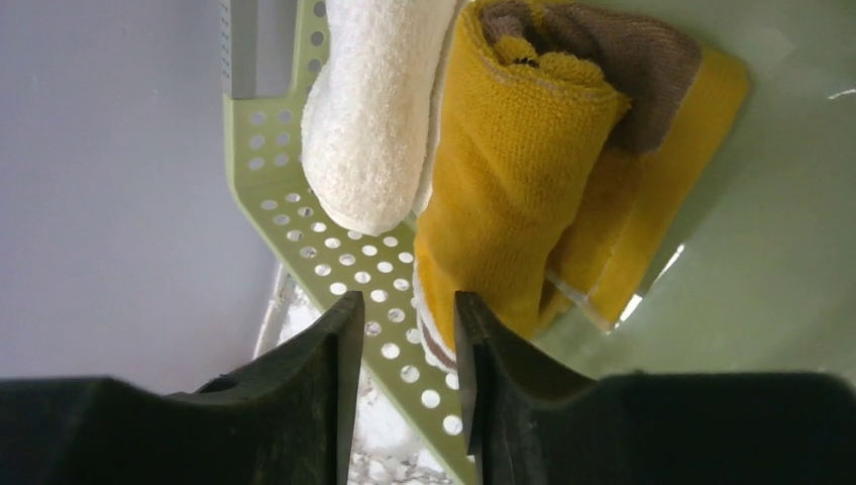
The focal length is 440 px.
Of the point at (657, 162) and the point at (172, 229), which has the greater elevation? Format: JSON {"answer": "point at (172, 229)"}
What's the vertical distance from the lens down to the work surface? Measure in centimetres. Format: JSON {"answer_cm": 17.5}
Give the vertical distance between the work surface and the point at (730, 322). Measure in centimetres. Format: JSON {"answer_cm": 0.0}
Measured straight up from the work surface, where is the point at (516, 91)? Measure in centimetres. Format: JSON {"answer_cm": 6.9}
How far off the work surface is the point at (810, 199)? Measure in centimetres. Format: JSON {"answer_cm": 0.0}
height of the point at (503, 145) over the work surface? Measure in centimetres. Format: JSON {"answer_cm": 7.0}
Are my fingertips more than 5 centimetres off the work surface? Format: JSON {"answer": true}
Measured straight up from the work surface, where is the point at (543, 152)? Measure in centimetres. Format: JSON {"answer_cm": 6.6}
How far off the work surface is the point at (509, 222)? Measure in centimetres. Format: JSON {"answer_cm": 6.7}
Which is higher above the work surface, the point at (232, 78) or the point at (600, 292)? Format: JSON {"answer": "point at (232, 78)"}
